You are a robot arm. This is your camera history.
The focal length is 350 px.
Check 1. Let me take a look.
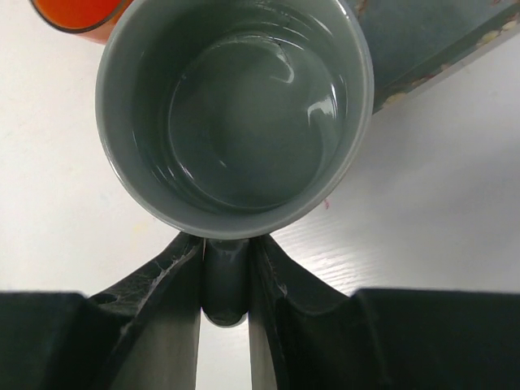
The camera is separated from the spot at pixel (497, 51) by 20.2 centimetres.
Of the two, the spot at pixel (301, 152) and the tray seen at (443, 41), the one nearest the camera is the spot at pixel (301, 152).
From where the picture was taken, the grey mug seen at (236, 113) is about 13.8 centimetres away.
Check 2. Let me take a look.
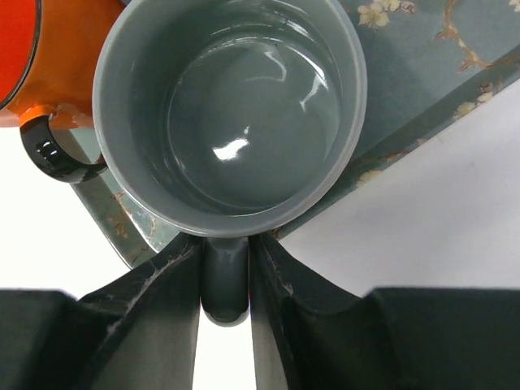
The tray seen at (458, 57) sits 17.9 centimetres from the camera.
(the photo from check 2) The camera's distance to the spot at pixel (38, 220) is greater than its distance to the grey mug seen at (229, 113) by 9.4 centimetres.
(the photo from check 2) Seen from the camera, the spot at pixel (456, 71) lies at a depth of 18.0 centimetres.
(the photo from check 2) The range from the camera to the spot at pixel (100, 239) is 22.6 centimetres.
